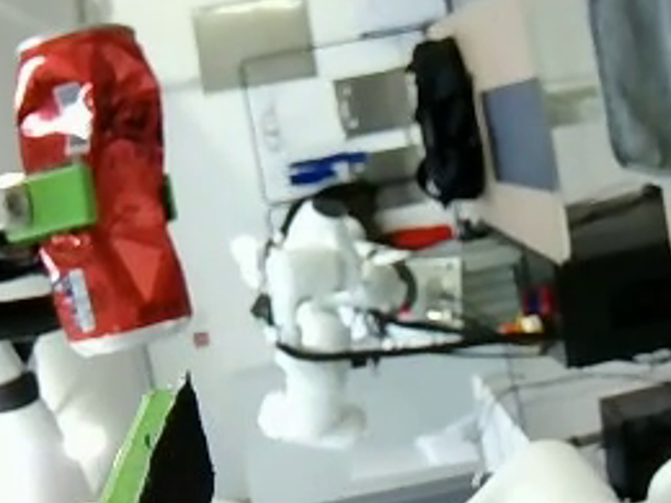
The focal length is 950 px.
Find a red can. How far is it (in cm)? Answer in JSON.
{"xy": [89, 94], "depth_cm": 35.5}
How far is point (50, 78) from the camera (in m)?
0.361
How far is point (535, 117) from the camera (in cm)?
195.4
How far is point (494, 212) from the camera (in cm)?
236.0
